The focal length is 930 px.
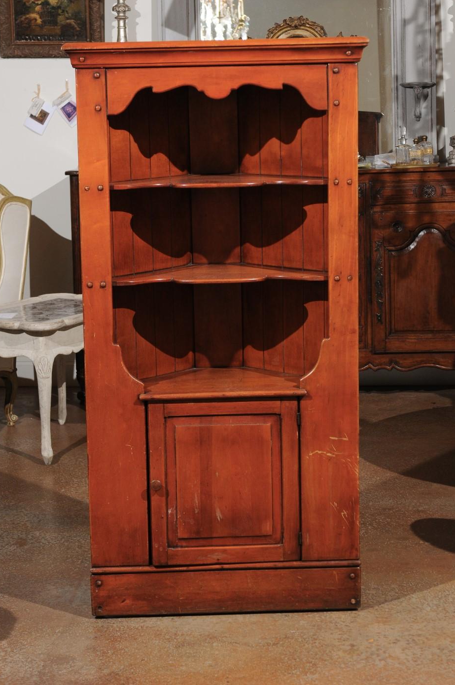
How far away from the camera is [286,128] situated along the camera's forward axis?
2.96m

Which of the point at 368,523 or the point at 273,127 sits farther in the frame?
the point at 368,523

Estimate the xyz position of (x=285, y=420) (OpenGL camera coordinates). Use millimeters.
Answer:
(175, -238, -2833)

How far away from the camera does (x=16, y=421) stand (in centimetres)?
505

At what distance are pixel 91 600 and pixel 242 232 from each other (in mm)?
1285

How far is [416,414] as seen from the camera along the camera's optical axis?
5.05 metres

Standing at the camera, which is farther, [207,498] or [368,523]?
[368,523]

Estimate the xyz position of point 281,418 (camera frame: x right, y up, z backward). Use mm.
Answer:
(163, -231, -2835)

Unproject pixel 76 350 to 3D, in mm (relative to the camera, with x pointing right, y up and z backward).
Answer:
(-703, -37, -4350)

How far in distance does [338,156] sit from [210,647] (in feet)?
4.76

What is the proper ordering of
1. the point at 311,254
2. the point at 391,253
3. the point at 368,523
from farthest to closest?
the point at 391,253
the point at 368,523
the point at 311,254

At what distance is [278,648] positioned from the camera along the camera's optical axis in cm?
263

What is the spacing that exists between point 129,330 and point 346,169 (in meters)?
0.86

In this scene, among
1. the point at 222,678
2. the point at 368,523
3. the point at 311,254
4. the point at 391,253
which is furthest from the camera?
the point at 391,253

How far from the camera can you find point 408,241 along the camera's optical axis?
16.9 ft

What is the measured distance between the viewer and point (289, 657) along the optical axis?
8.45ft

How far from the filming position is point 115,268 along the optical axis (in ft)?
9.40

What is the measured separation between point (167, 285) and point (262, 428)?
2.04ft

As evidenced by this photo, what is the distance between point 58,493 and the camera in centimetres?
394

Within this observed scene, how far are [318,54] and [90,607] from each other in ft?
5.95

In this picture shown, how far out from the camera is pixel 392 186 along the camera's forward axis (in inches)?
201

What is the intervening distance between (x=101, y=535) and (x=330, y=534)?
2.29 ft

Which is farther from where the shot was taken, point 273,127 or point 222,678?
point 273,127
